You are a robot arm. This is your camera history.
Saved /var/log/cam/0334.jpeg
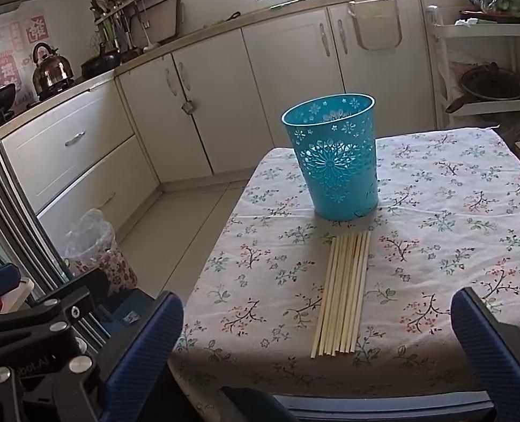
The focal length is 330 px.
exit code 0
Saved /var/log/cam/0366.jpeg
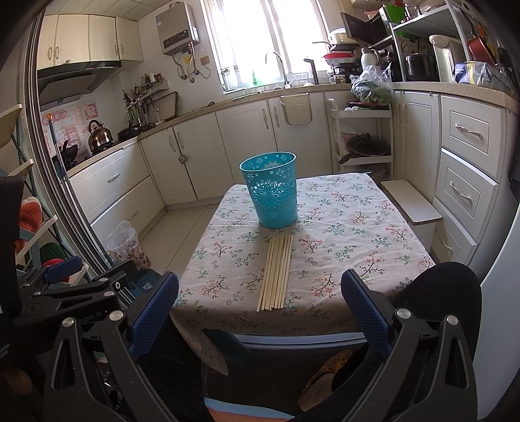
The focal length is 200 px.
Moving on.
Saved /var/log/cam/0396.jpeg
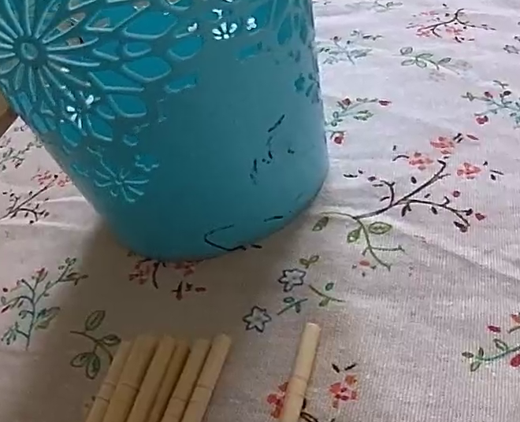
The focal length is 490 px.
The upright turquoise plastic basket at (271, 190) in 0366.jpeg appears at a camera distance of 42.5 cm.
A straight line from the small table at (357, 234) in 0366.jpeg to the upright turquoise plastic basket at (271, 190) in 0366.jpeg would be 21.2 cm long.
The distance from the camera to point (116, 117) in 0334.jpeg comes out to 156.1 cm.
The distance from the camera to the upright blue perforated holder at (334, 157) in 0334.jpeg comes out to 41.3 cm.
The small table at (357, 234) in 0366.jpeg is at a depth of 39.9 cm.
